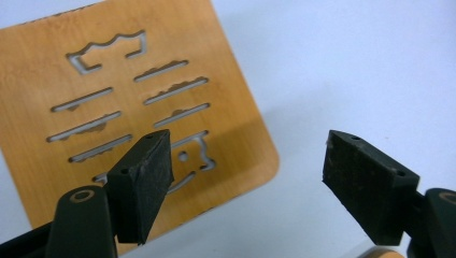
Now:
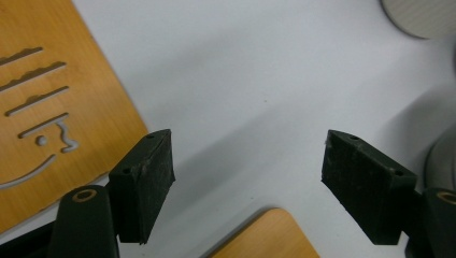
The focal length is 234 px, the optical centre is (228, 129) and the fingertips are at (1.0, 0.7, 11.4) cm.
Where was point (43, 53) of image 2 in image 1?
[188, 66]
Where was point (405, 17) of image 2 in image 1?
out of view
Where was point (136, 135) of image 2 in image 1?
[268, 162]
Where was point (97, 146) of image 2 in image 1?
[232, 168]
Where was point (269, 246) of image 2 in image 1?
out of view
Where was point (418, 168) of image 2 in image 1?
out of view
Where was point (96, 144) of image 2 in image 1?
[231, 166]
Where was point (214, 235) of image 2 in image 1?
out of view
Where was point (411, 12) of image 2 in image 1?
out of view
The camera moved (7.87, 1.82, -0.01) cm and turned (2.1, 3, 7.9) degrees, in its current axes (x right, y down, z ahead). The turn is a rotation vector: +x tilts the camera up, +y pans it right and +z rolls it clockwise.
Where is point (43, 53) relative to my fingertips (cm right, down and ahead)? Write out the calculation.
In image 1: (188, 66)
Lens distortion: small
With the camera's turn undone = (188, 66) rotated by (-2.1, -3, -7.9) degrees = (168, 81)
Parallax in x = 168 - 43 = 125 px
Pixels from centre = 168 - 228 = -60 px
Depth = (focal length * move right - pixels from centre * move ahead) / parallax = (234 * 7.87 - (-60) * (-0.01)) / 125 = (1841.58 - 0.6) / 125 = 1840.98 / 125 = 14.7 cm
Right of the camera = (x - centre x) * depth / focal length = (43 - 228) * 14.7 / 234 = -11.6 cm
Down from the camera = (y - centre y) * depth / focal length = (53 - 129) * 14.7 / 234 = -4.8 cm
Offset = (right, down, depth) - fingertips = (-11.6, -4.8, 14.7) - (1.0, 0.7, 11.4) = (-12.6, -5.5, 3.3) cm
Between the fingers? no
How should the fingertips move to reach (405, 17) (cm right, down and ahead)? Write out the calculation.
In image 1: out of view, so can't triangulate
Estimated depth ≈ 20.3 cm
Right of the camera ≈ 15.6 cm
Down from the camera ≈ -9.8 cm
Offset = (right, down, depth) - fingertips = (15.6, -9.8, 20.3) - (1.0, 0.7, 11.4) = (14.6, -10.5, 8.9) cm
Between the fingers? no
